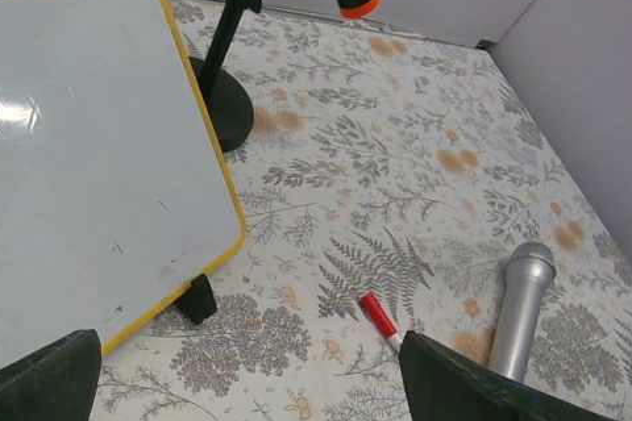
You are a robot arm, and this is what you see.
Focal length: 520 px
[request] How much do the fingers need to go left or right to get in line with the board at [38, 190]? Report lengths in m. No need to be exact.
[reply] Left 0.12 m.
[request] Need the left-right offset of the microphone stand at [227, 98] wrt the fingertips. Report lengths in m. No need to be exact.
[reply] Left 0.03 m.
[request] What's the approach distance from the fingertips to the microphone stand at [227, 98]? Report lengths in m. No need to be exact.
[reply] 0.38 m.
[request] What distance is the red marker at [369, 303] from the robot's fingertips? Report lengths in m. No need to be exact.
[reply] 0.33 m.
